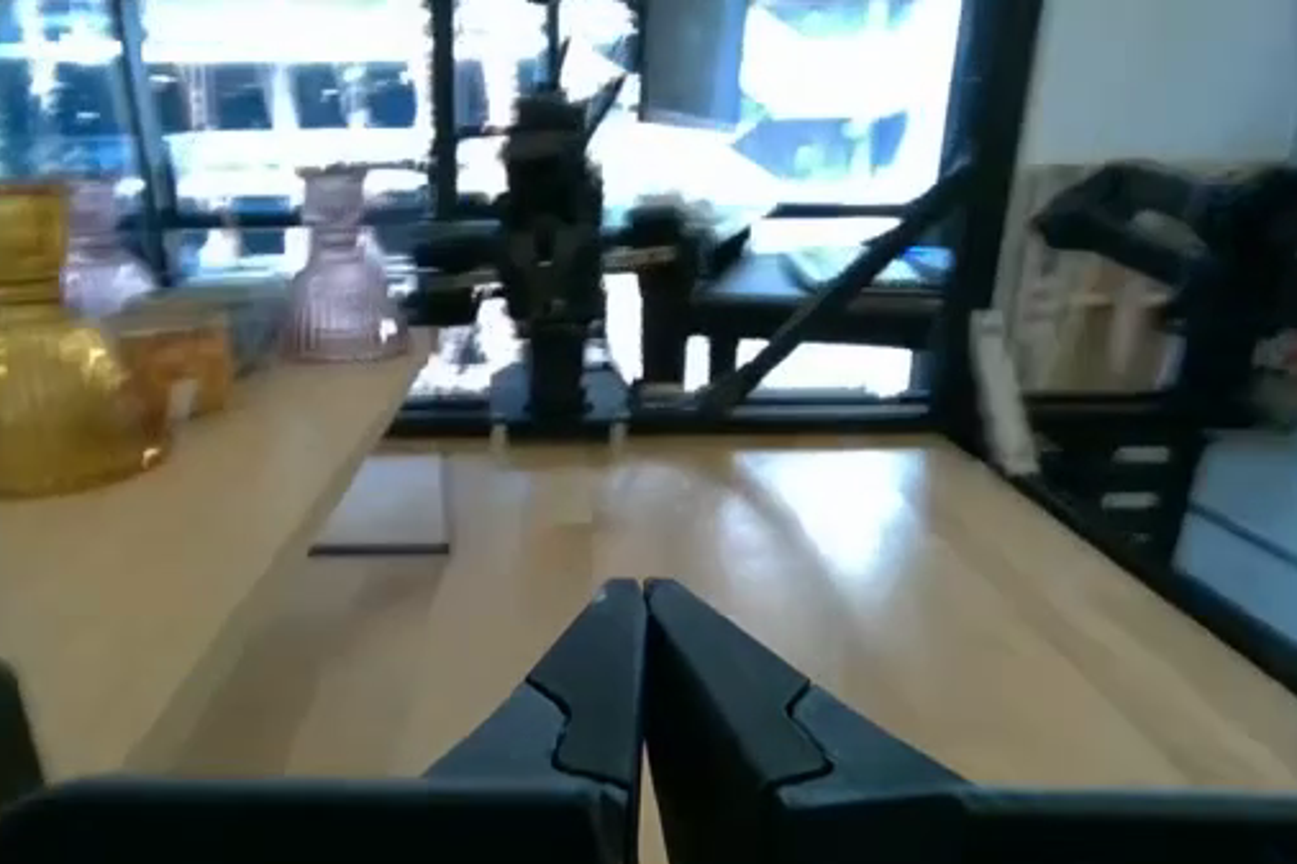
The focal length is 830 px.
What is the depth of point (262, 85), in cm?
305.2
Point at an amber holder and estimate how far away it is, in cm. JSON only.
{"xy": [42, 347], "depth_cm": 25.7}
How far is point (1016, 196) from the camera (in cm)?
68.0
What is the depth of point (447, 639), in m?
0.443
